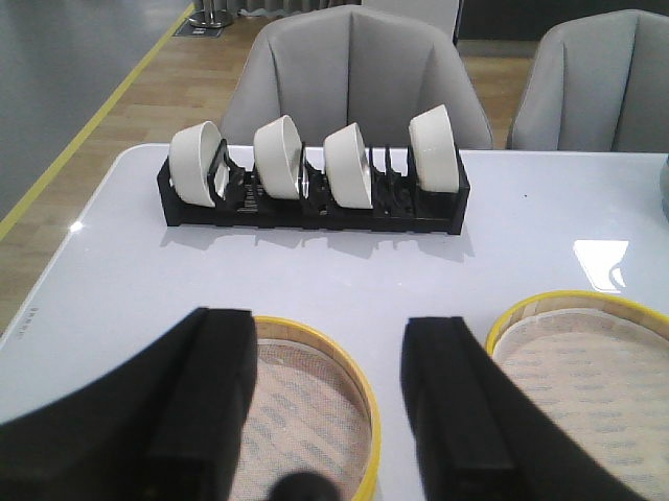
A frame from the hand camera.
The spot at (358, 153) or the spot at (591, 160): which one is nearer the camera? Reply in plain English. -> The spot at (358, 153) is in front.
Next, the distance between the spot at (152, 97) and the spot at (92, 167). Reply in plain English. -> About 707 mm, straight-line.
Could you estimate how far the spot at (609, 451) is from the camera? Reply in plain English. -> The spot at (609, 451) sits about 433 mm away.
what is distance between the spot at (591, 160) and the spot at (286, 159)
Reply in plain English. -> Around 525 mm.
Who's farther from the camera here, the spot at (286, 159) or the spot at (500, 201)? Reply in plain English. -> The spot at (500, 201) is further away.
